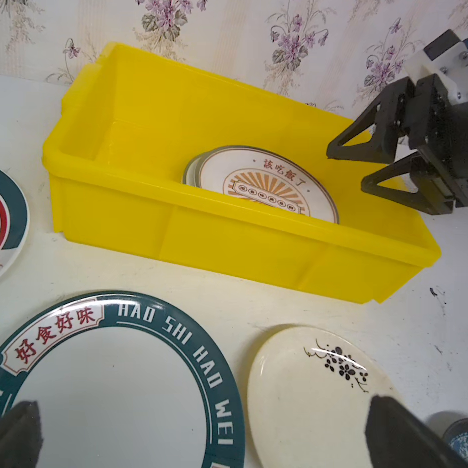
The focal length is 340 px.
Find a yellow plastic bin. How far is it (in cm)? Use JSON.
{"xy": [150, 112], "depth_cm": 46.5}
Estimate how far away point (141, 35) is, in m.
0.525
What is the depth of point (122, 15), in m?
0.503
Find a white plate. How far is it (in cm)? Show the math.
Location: (244, 172)
Endpoints: (201, 161), (328, 195)
Apparent size = √((328 - 201)² + (195 - 161)²) = 131 px
Actual size ≈ 17.4 cm
Depth = focal length · actual size / apparent size = 340 · 17.4 / 131 = 45.2 cm
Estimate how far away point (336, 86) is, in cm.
67.7
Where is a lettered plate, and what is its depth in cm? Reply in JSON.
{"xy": [124, 373], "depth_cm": 25.5}
